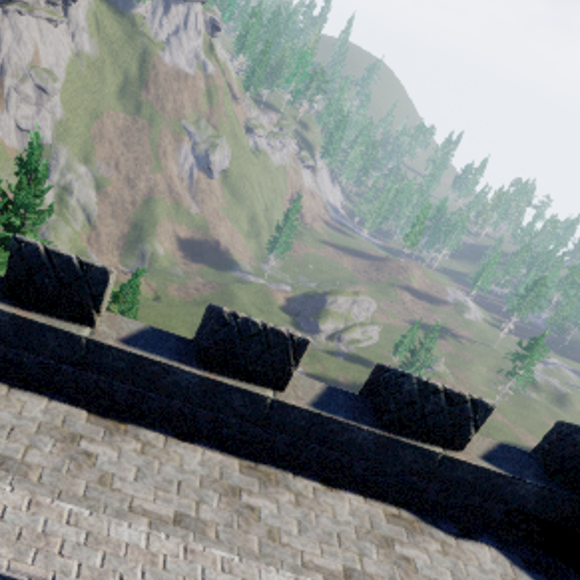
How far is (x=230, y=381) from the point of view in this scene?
346 inches

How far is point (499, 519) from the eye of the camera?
1019cm

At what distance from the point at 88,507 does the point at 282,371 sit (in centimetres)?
334

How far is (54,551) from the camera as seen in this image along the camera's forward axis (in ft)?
16.2

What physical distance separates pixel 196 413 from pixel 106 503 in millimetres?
2119

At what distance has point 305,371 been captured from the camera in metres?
77.8

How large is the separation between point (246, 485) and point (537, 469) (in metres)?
4.73

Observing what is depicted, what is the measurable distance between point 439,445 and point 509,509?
164 cm

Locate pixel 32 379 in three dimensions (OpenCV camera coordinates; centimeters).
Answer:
(-358, 126, 839)

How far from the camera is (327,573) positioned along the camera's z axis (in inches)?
305

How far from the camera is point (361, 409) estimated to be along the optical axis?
9.71 m

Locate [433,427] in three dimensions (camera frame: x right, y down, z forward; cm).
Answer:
(203, 207, 958)

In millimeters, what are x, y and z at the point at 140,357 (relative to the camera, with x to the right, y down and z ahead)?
(-2027, 945, 8429)

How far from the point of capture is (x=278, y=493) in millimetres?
8720

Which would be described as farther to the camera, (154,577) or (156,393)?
(156,393)

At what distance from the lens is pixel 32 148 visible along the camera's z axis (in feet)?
147

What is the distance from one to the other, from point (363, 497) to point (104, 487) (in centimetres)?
412

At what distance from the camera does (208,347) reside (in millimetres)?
8764

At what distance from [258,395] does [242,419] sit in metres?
0.46
